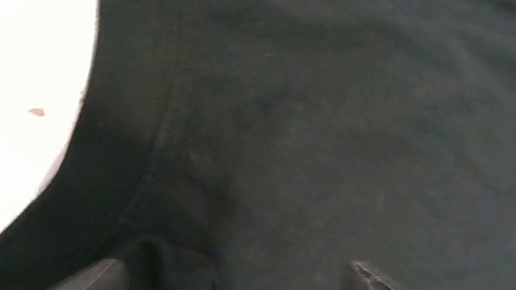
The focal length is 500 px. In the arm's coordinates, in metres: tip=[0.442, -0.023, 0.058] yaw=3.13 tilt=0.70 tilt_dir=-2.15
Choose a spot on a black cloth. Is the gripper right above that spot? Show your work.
Black cloth: at (394, 76)
Spot straight below the gripper: (184, 224)
Offset right in the picture ≈ 0.094 m
Offset up in the picture ≈ 0.054 m
Picture right, in the arm's axes = (cos(yaw), sin(yaw)) = (cos(3.13), sin(3.13)) = (-1.000, 0.012)
Picture up, in the arm's axes = (-sin(yaw), cos(yaw)) = (-0.012, -1.000)
Move = offset right × picture right + offset up × picture up = 0.094 × (-1.000, 0.012) + 0.054 × (-0.012, -1.000) = (-0.095, -0.053) m
New position = tip + move = (0.442, -0.023) + (-0.095, -0.053) = (0.347, -0.076) m
Length of the move = √((-0.095)² + (-0.053)²) = 0.109 m
Lined up (within 0.02 m)? 0.109 ≥ 0.02, so no
